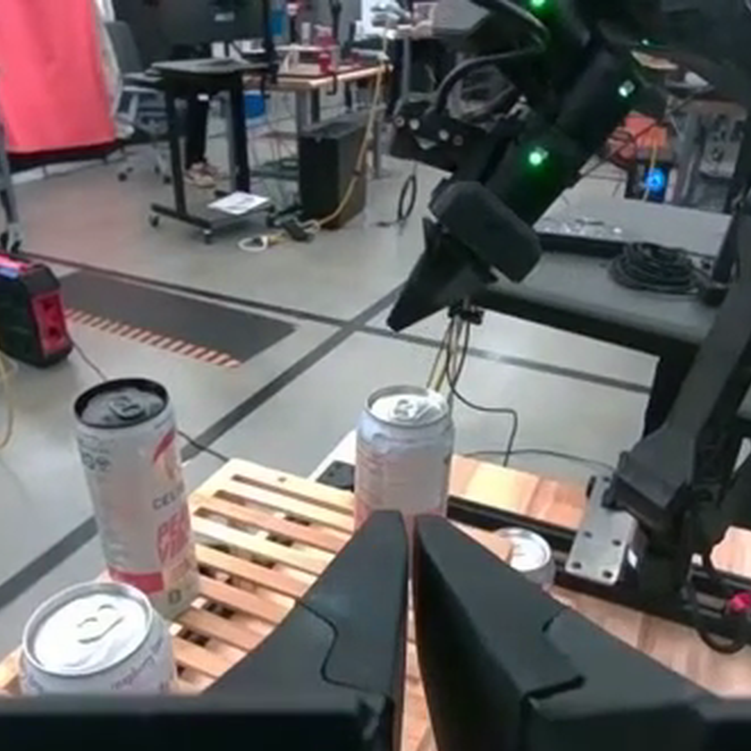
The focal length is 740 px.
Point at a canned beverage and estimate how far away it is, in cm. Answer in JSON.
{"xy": [121, 409], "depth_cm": 41.9}
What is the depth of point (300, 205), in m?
4.69
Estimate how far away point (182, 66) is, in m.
4.15
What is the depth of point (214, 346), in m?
3.23
